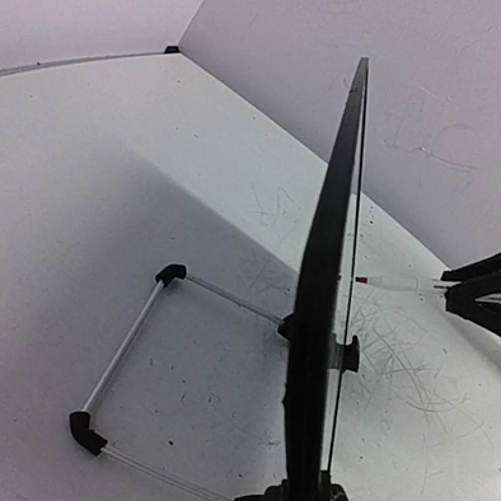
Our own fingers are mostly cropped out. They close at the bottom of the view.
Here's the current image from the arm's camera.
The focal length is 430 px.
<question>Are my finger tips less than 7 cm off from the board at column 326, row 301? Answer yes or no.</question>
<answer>Yes.</answer>
